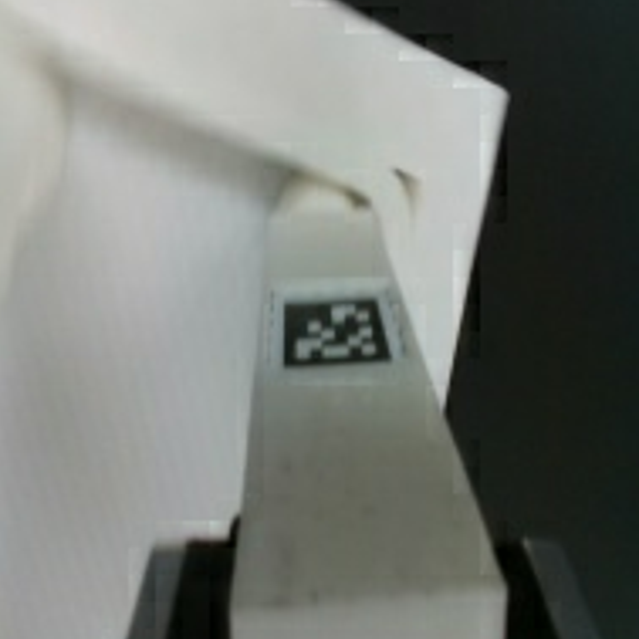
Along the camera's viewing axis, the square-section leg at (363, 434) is 8.4 centimetres out.
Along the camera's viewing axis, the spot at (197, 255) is 19.0 centimetres out.
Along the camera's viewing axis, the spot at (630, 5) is 18.2 centimetres out.
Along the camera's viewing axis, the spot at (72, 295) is 18.9 centimetres out.
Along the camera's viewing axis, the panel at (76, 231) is 18.5 centimetres out.
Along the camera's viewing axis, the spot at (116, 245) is 18.7 centimetres out.
